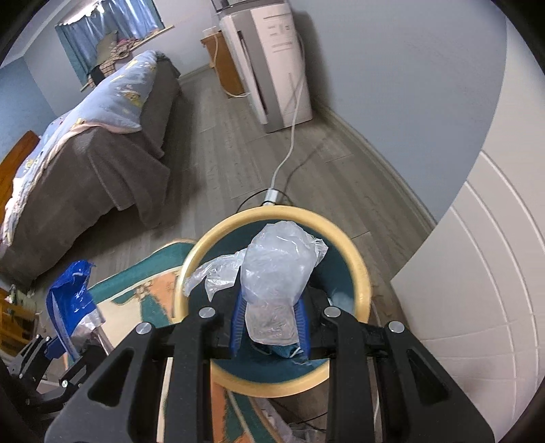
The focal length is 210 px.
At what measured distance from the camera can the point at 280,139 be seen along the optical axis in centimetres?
84.1

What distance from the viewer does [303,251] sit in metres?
0.096

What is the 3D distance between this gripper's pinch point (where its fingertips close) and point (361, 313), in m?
0.144

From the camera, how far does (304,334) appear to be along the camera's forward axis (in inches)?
2.72

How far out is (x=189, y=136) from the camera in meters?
1.080

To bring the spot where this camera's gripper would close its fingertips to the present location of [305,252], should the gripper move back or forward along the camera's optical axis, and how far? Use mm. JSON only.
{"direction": "back", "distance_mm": 33}

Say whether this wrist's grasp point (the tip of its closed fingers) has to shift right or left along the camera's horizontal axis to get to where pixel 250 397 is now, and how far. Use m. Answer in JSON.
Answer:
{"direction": "left", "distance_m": 0.031}

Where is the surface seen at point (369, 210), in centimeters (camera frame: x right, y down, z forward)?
(29.1, -3.8, 56.6)

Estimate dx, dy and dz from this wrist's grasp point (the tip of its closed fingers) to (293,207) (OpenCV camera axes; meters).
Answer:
(0.033, -0.059, 0.173)

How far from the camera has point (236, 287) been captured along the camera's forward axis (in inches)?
3.81

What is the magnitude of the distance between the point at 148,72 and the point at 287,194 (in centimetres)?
120.4

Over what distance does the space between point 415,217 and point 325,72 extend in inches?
23.82

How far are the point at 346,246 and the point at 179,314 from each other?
24.0 cm

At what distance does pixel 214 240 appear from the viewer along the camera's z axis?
309mm

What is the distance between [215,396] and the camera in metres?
0.206

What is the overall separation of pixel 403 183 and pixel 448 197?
0.562 ft

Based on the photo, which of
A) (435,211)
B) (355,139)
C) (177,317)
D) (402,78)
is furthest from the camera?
(355,139)

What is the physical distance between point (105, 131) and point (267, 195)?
1.983 ft

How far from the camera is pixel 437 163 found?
340mm

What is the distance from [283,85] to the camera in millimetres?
706

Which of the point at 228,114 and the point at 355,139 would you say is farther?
the point at 228,114

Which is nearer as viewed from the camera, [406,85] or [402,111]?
[406,85]

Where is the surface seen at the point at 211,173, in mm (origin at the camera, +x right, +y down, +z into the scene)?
(-242, -206, 827)

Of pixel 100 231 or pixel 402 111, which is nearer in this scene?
pixel 402 111

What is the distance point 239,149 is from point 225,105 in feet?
1.954

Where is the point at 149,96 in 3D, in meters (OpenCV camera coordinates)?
(-0.664, -0.699, 0.854)

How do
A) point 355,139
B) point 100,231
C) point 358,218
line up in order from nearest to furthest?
point 358,218, point 355,139, point 100,231
